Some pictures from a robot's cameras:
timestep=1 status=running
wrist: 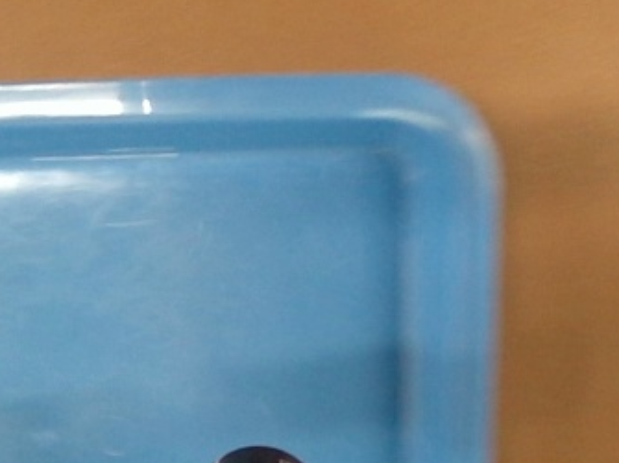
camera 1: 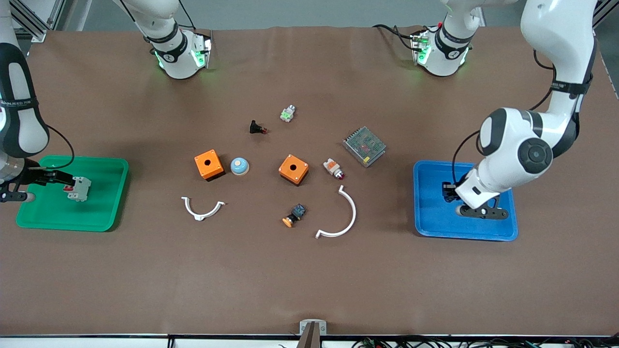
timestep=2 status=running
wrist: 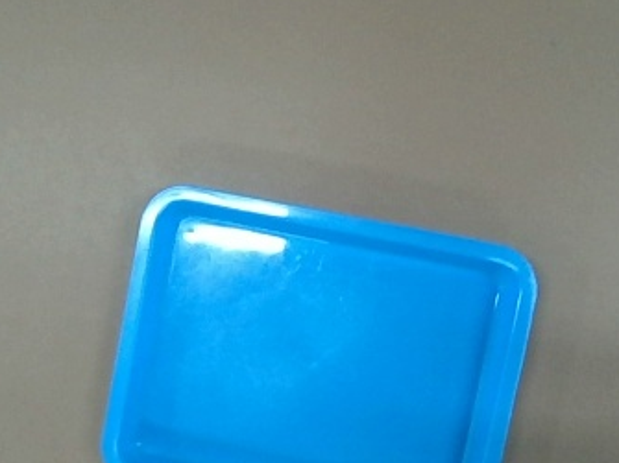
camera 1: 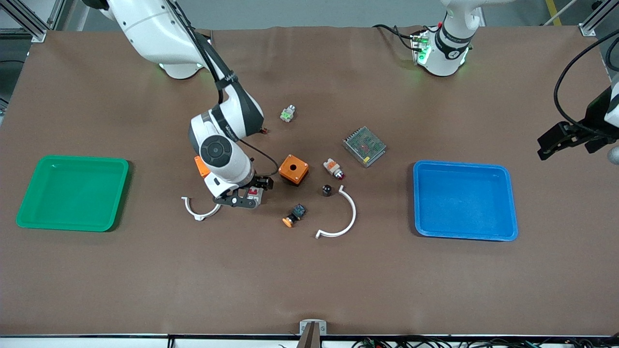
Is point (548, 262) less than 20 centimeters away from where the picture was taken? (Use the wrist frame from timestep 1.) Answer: No
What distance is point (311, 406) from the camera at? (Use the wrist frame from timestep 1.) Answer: Depth: 27.9 centimeters.
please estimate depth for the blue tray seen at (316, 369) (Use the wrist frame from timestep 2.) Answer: About 62.0 centimeters from the camera.
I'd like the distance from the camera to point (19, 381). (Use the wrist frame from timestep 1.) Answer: Its depth is about 27.1 centimeters.
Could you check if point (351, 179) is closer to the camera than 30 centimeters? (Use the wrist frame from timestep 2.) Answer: No
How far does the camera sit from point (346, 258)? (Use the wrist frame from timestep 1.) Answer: Roughly 27.3 centimeters from the viewpoint.
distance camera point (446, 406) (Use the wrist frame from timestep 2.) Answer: 61.2 centimeters.
